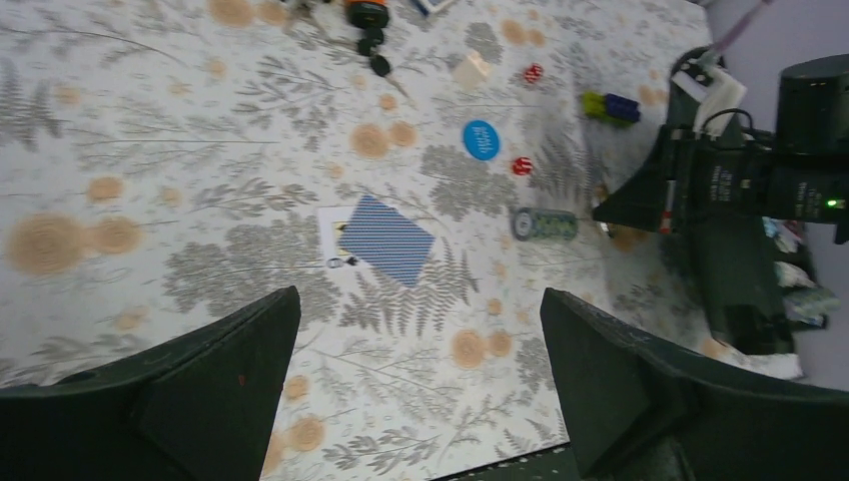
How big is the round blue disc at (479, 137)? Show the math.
Real size ≈ 5.0 cm
Endpoints: (472, 122), (491, 159)
Size in the image = sqrt((491 - 472)^2 + (159 - 122)^2) = 42 px
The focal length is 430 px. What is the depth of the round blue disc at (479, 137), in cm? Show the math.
Distance from the camera = focal length * real size / size in the image = 430 * 5.0 / 42 = 51.2 cm
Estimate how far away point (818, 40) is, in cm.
70.5
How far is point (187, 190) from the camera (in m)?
0.362
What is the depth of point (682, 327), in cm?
60.2
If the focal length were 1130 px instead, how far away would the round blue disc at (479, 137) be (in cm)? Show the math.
Distance from the camera = focal length * real size / size in the image = 1130 * 5.0 / 42 = 134.5 cm
